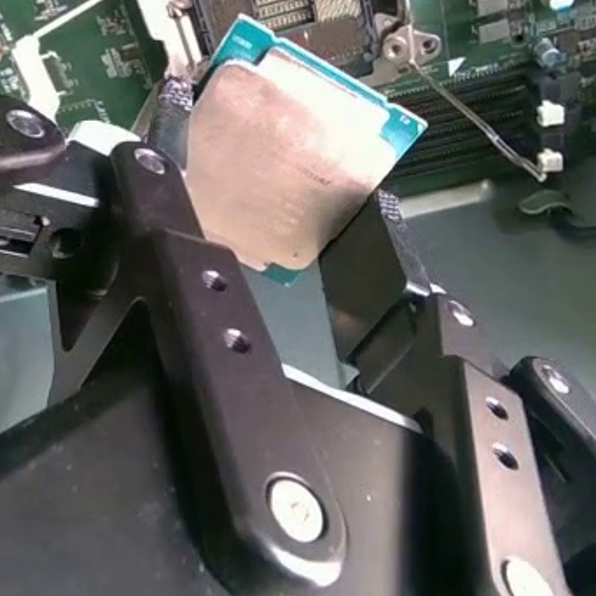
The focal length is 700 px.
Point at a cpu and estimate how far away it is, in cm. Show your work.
Pixel: (298, 156)
Opposite edges: (191, 106), (359, 206)
Apparent size = sqrt((359 - 191)**2 + (206 - 106)**2) = 196 px
Real size ~ 4.4 cm
Depth = focal length * real size / apparent size = 700 * 4.4 / 196 = 15.7 cm
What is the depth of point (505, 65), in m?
0.254
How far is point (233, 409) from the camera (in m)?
0.070
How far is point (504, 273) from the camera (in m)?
0.247
